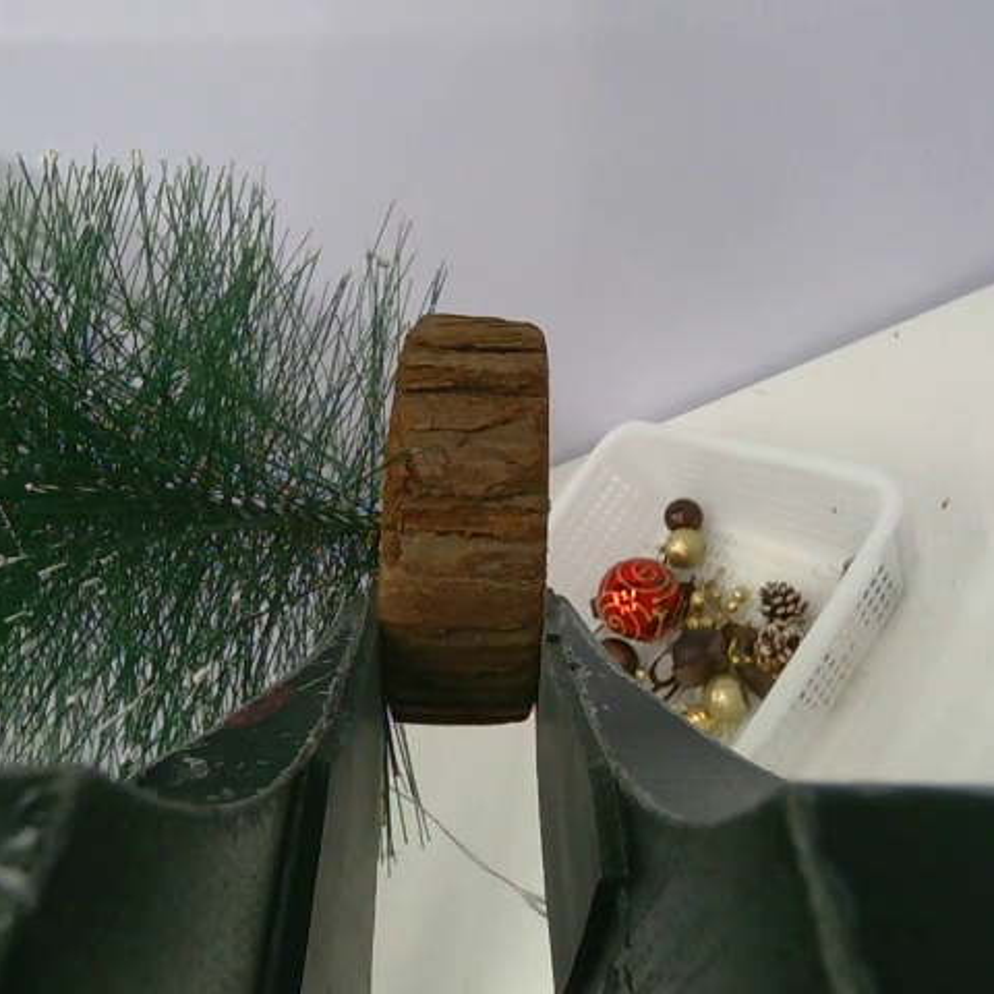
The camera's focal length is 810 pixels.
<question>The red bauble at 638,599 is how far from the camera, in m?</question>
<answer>0.712 m</answer>
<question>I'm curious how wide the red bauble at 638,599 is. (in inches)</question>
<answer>2.9 in</answer>
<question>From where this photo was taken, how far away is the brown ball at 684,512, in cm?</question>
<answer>78.2 cm</answer>
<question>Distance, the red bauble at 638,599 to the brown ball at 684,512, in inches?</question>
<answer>4.6 in</answer>
